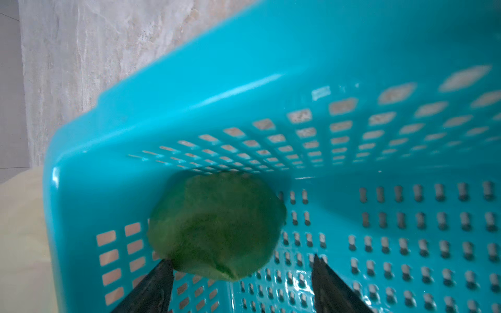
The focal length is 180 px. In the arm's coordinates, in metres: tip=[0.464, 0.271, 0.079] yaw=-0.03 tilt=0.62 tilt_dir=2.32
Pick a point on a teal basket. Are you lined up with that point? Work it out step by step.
Teal basket: at (400, 188)
Spot straight below the gripper: (258, 246)
Error right in the picture ≈ 0.079 m
Error up in the picture ≈ 0.035 m
Picture right, in the arm's axes = (cos(yaw), sin(yaw)) = (cos(-0.03), sin(-0.03)) = (1.000, -0.030)
Picture up, in the arm's axes = (-sin(yaw), cos(yaw)) = (0.030, 1.000)
Move = error right × picture right + error up × picture up = 0.079 × (1.000, -0.030) + 0.035 × (0.030, 1.000) = (0.080, 0.033) m
Goal = tip + move = (0.464, 0.271) + (0.080, 0.033) = (0.544, 0.304) m
Length of the move = √(0.080² + 0.033²) = 0.087 m
Lined up (within 0.02 m)? 0.087 ≥ 0.02, so no
